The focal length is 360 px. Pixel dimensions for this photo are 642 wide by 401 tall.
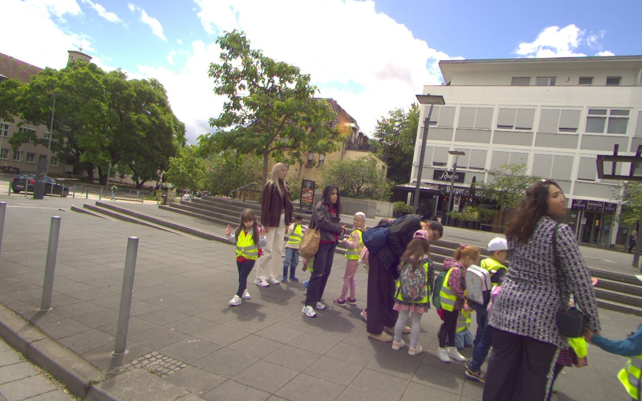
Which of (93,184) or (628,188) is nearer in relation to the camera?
(628,188)

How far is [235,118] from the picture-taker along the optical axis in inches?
617

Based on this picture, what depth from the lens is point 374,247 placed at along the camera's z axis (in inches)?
144

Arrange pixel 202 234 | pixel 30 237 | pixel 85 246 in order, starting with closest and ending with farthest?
pixel 85 246, pixel 30 237, pixel 202 234

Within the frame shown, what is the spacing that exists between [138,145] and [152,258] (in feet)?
167

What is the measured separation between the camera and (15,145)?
160 feet

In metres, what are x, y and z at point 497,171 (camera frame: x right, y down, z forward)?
(14.08, -2.22, 28.60)

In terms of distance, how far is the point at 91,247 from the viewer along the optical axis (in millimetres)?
7326

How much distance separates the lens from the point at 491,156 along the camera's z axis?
94.6ft

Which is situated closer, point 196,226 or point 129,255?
point 129,255

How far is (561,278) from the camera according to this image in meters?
2.09

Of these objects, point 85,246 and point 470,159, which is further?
point 470,159

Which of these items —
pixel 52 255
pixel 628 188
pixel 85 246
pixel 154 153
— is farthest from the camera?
pixel 154 153

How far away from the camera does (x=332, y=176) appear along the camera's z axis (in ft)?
101

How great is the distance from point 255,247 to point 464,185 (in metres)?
28.0

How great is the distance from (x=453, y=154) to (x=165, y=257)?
22586 millimetres

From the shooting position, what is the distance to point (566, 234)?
2.05 metres

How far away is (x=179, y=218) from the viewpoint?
13.0 m

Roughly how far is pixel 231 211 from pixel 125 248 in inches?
249

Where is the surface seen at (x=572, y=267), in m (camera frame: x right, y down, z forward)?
(1.45, 0.37, 2.03)

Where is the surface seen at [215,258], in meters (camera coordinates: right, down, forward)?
(-2.13, 1.13, 7.38)

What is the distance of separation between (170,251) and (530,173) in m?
27.8

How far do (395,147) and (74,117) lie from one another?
42556mm
